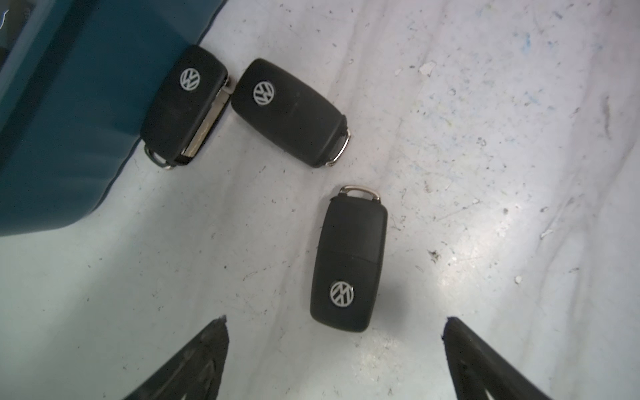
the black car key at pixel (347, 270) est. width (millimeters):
32
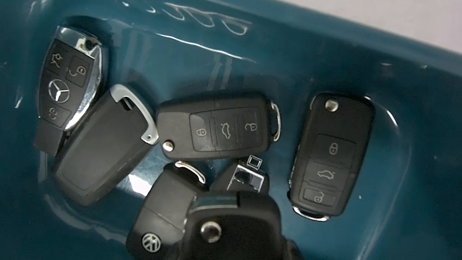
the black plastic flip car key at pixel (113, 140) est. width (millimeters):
38
